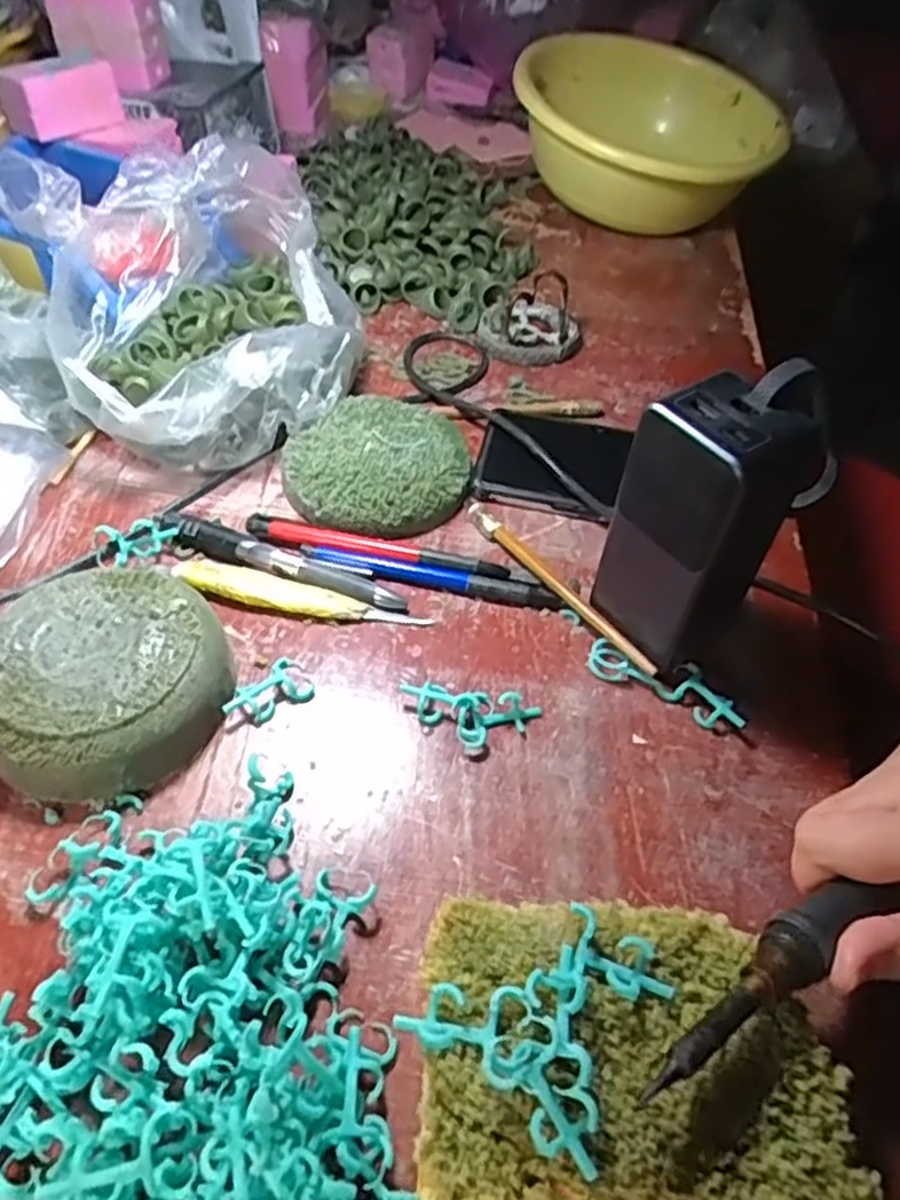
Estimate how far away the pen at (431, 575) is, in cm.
41.3
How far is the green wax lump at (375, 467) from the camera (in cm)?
45.5
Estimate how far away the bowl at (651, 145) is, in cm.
71.8
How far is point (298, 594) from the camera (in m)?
0.394
